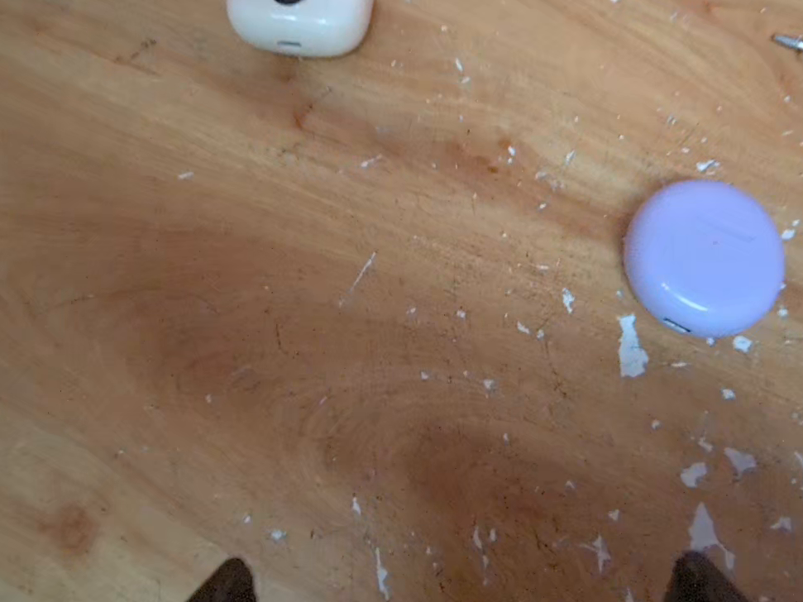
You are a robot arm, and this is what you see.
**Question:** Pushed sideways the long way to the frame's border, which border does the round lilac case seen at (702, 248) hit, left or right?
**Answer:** left

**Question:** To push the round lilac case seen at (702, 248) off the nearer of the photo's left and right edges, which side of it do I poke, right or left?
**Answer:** left

